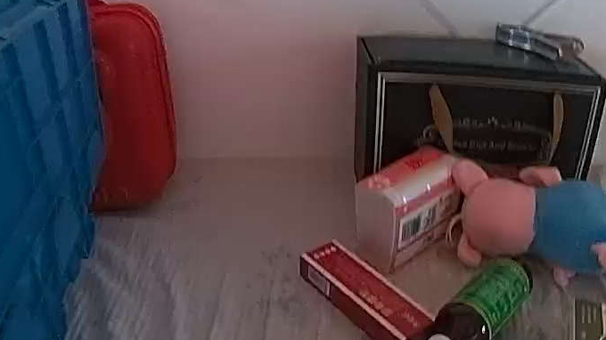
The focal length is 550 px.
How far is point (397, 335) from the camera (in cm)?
42.5
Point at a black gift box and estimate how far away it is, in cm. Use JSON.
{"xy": [478, 109], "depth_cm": 49.1}
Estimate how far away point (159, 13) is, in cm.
60.6
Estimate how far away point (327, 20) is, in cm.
58.8
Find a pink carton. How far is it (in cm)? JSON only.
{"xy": [408, 205], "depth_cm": 46.3}
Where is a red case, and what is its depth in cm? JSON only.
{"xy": [130, 109], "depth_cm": 54.1}
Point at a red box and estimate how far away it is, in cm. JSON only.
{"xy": [367, 299], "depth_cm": 46.1}
